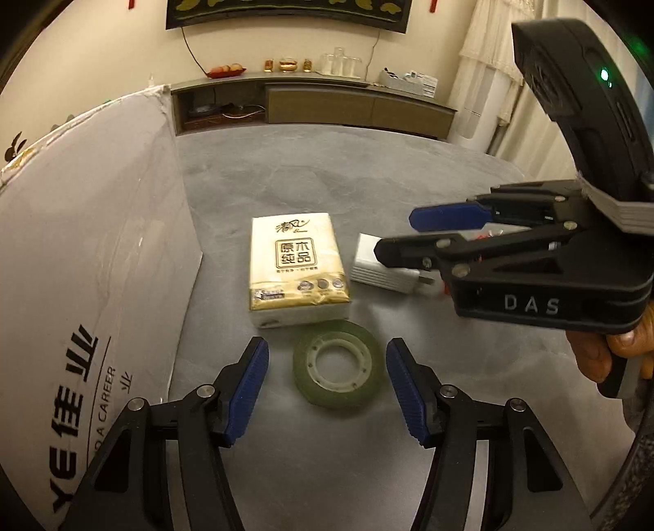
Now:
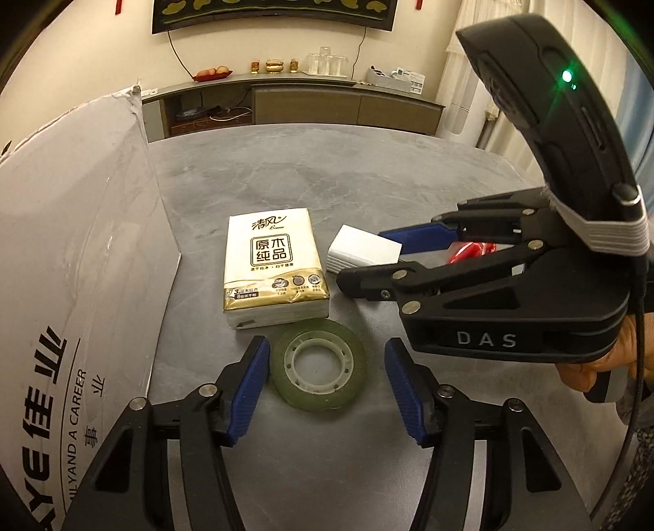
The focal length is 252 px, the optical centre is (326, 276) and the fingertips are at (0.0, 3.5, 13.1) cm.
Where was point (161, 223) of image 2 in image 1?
[186, 222]
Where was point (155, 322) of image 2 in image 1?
[177, 320]
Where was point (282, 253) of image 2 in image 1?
[306, 256]
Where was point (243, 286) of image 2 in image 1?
[269, 287]
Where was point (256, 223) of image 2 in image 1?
[280, 226]
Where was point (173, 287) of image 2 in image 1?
[194, 286]
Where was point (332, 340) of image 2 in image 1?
[351, 341]
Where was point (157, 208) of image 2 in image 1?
[183, 208]
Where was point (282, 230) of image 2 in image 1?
[306, 234]
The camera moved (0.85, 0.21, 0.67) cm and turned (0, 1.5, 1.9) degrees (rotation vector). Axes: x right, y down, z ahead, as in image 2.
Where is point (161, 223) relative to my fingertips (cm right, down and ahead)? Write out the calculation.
Same point in image 1: (186, 222)
Lens distortion: too large to triangulate
Depth ≈ 11.9 cm
Right of the camera ≈ -9.4 cm
Down from the camera ≈ -3.1 cm
Offset = (right, down, depth) − fingertips = (-9.4, -3.1, 11.9) − (0.0, 3.5, 13.1) = (-9.4, -6.6, -1.2) cm
Between the fingers? no
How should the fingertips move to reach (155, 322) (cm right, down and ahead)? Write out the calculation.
Same point in image 1: (177, 320)
Lens distortion: too large to triangulate
Depth ≈ 11.3 cm
Right of the camera ≈ -9.4 cm
Down from the camera ≈ 2.5 cm
Offset = (right, down, depth) − fingertips = (-9.4, 2.5, 11.3) − (0.0, 3.5, 13.1) = (-9.4, -1.0, -1.8) cm
Between the fingers? no
